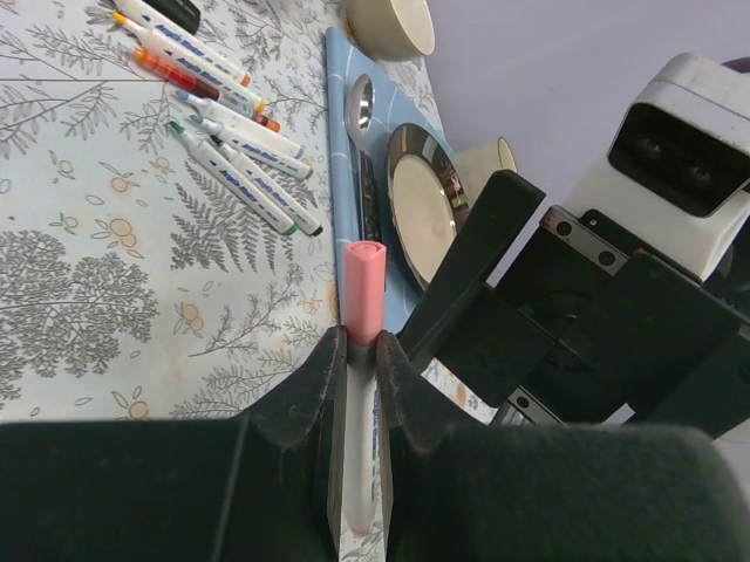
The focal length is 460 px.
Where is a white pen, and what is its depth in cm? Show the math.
Position in the image: (202, 151)
Edge pixels: (169, 121), (291, 233)
Span in the image = √((291 − 169)² + (233 − 121)²) = 166 px
True span ≈ 11.0 cm
Depth = focal length × true span ÷ span in the image = 460 × 11.0 ÷ 166 = 30.5 cm
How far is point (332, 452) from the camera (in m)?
0.087
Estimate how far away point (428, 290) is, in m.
0.185
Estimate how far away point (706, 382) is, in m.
0.148
